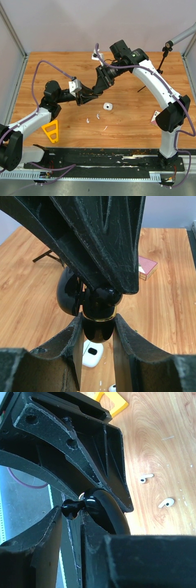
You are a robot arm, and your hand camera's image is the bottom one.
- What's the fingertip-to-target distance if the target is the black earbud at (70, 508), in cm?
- The gap is 1.2 centimetres.
